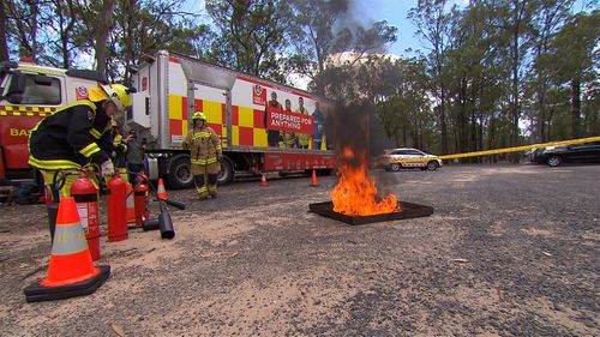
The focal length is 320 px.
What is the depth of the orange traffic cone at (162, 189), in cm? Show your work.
Edges: (158, 178), (164, 199)
Real size ≈ 35.4 cm
Apparent size = √((164 - 158)² + (199 - 178)²) = 22 px
Depth = focal length · real size / apparent size = 320 · 35.4 / 22 = 514.9 cm
